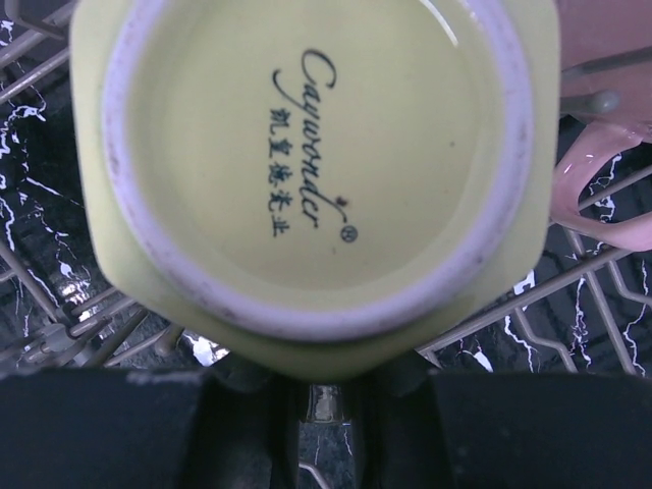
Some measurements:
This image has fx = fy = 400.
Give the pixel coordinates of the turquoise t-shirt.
turquoise t-shirt not visible
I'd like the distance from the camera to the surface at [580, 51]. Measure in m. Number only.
0.121
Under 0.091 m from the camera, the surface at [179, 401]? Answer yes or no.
yes
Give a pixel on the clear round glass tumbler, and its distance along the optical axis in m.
no clear round glass tumbler visible
